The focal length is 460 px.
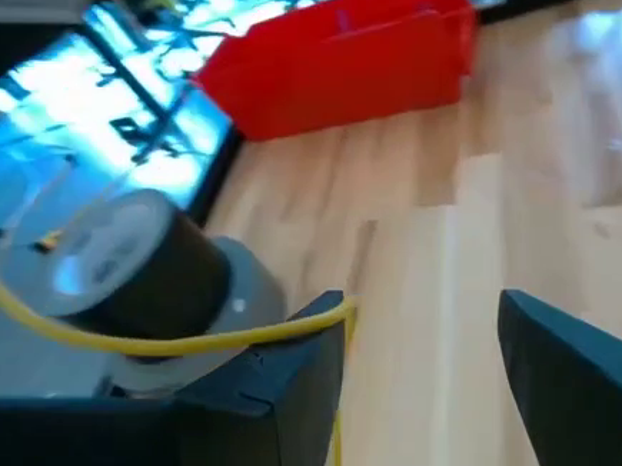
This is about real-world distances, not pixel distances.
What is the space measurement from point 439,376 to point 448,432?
3.6cm

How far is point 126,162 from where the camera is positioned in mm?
2941

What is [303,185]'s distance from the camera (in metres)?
0.493

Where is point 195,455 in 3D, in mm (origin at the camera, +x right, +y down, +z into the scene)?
(-10, 19, 41)

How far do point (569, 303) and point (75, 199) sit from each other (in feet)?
10.056

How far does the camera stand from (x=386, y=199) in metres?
0.421

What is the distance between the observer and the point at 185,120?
9.678 ft

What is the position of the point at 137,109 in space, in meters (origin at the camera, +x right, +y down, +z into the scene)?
(-1.151, -0.833, 3.293)

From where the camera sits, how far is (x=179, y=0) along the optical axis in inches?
131.81

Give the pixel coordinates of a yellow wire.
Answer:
(126, 345)

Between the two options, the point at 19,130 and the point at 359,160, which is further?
the point at 19,130

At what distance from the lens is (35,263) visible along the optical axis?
2.557m

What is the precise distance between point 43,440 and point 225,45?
59.9 centimetres

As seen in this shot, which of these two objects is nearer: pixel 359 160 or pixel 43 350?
pixel 359 160

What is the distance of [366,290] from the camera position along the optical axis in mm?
364

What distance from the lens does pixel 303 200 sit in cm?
47.6

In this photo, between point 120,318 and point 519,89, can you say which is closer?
point 120,318

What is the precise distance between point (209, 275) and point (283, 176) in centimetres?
20.4
